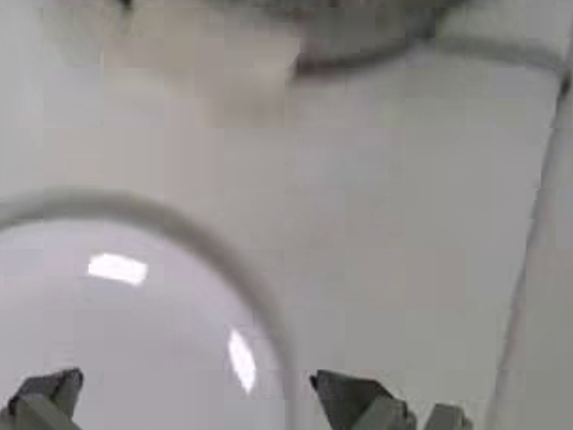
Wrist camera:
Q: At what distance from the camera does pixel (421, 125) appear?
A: Maybe 572 mm.
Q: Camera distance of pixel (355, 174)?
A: Approximately 545 mm.
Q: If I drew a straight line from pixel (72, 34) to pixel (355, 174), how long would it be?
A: ~256 mm
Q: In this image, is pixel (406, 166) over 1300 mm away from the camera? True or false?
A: False.
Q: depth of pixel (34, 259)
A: I'd estimate 424 mm.
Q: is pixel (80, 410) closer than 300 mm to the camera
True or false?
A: False.
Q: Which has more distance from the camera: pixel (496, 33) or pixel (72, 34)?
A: That's pixel (496, 33).
